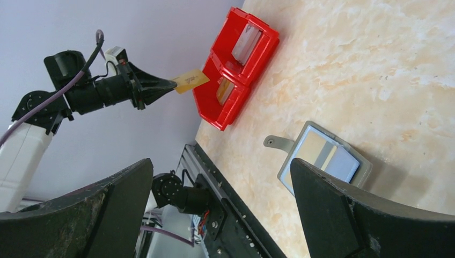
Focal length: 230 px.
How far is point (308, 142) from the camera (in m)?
0.33
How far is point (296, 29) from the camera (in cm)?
43.9
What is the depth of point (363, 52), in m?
0.30
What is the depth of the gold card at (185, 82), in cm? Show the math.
Real size ~ 8.1 cm
Edges: (174, 88), (204, 73)
Size in the image = sqrt((204 - 174)**2 + (88 - 73)**2) = 34 px
Depth = focal length * real size / size in the image = 230 * 8.1 / 34 = 54.8 cm
